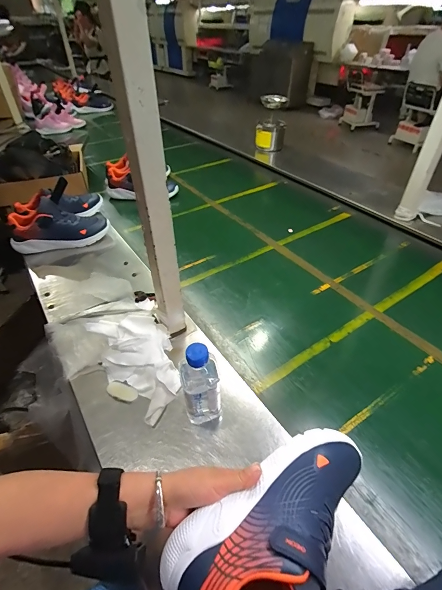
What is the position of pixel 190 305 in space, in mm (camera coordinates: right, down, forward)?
(-76, 26, 769)

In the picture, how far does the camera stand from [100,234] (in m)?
0.921

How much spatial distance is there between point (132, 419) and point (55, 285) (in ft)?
1.415

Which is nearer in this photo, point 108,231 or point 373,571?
point 373,571

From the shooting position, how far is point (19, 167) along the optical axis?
1.079m

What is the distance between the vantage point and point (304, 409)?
1.839ft

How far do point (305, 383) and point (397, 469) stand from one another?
190mm

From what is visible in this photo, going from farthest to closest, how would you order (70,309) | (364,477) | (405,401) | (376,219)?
(376,219) > (70,309) > (405,401) > (364,477)

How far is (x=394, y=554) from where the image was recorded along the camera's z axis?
414 millimetres

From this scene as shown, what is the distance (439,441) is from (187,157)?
1.333 m

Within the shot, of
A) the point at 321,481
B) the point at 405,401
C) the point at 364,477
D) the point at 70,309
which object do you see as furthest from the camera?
the point at 70,309

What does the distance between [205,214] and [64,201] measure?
1.434 ft

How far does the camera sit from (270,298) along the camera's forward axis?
785 mm

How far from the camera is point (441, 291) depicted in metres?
0.795

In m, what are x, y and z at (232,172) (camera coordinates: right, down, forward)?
(0.055, -0.577, 1.469)

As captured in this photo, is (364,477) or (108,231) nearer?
(364,477)

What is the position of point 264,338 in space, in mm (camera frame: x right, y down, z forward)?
(95, 94, 676)

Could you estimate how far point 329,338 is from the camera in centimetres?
68.3

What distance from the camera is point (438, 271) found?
2.772ft

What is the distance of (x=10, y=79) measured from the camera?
1.837 meters

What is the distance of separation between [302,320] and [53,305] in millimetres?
589

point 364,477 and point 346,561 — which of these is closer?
point 346,561

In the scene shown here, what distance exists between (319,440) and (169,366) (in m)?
0.293
